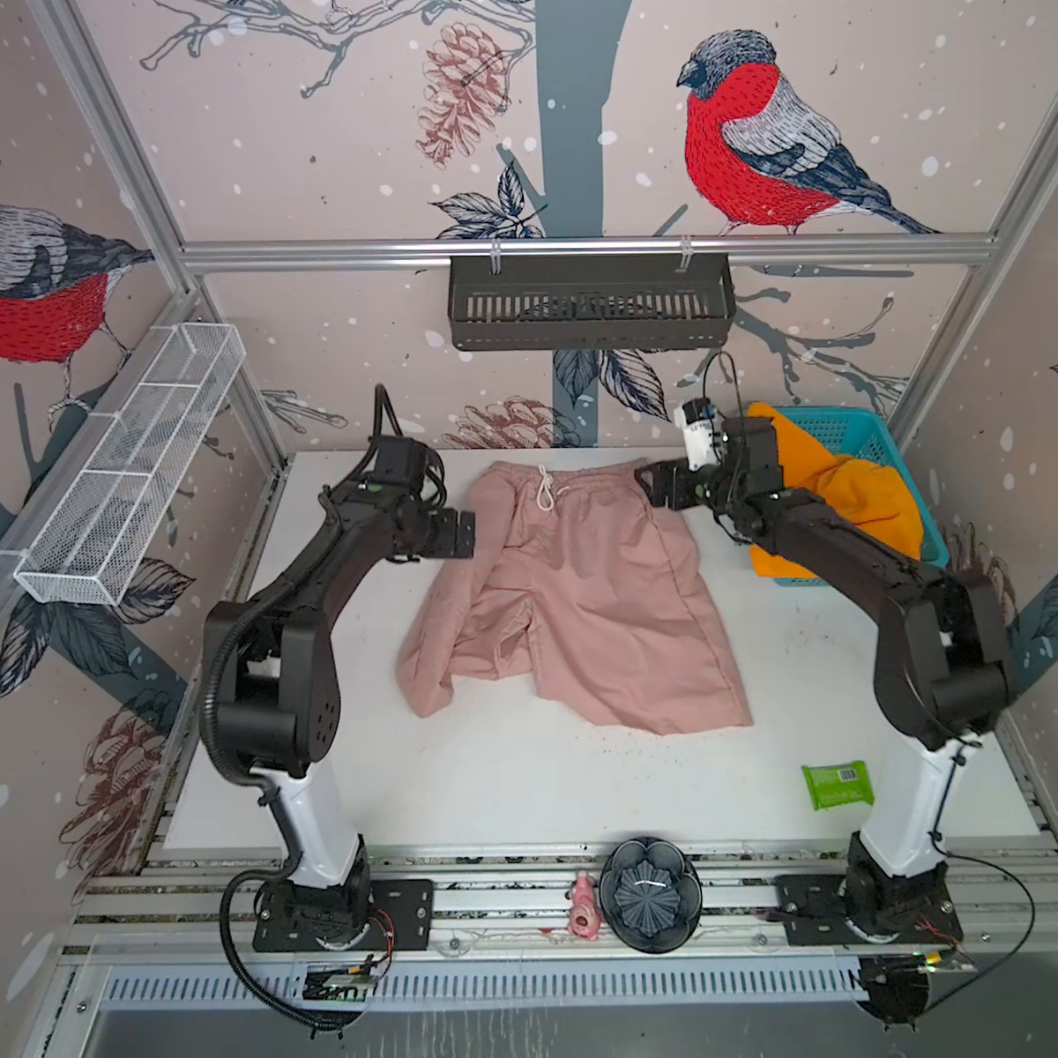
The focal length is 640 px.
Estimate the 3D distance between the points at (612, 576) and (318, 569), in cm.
54.8
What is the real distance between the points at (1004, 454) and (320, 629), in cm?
96.4
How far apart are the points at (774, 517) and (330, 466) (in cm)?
85.5
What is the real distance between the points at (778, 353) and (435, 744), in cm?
84.6
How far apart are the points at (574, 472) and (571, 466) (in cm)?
1.3
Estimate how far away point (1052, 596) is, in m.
0.852
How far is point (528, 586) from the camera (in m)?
1.019
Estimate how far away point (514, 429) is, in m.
1.231
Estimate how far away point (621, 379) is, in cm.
115.9
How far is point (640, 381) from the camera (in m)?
1.160
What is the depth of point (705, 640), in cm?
95.5
